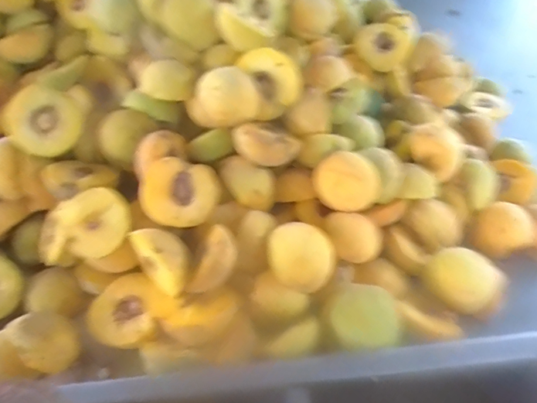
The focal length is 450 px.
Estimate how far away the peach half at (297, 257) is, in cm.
43.9
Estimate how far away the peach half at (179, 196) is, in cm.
46.0
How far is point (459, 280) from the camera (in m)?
0.456
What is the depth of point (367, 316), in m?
0.415
